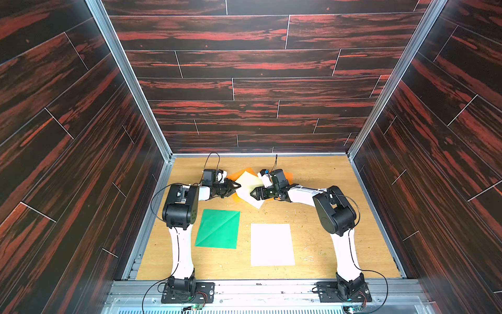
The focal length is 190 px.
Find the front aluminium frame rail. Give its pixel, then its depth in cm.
(292, 296), 73.9 cm
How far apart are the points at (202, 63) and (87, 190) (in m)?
0.657
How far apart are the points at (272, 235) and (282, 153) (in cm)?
57.8
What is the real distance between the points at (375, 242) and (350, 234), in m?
0.417
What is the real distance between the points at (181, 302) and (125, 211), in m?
0.458
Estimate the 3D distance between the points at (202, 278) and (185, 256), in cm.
23.2
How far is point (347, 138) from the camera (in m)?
1.176
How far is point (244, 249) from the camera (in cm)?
86.1
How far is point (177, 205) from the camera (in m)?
0.605
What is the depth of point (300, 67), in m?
0.838
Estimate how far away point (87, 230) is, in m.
0.655
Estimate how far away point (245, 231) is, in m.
0.912
